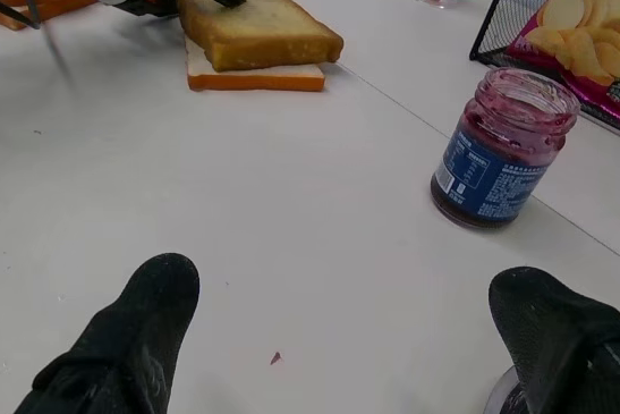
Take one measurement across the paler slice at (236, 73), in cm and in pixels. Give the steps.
Physical size ≈ 10.7 cm
Edge pixels: (186, 62), (317, 91)
Size in the image = sqrt((317 - 186)^2 + (91 - 62)^2) = 134 px
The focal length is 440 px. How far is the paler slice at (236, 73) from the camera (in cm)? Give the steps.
Distance from the camera = focal length * physical size / size in the image = 440 * 10.7 / 134 = 35.1 cm
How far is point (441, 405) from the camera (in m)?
0.193
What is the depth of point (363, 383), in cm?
19.5
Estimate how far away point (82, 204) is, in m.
0.237
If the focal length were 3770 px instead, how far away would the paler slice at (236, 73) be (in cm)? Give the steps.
Distance from the camera = focal length * physical size / size in the image = 3770 * 10.7 / 134 = 301.0 cm
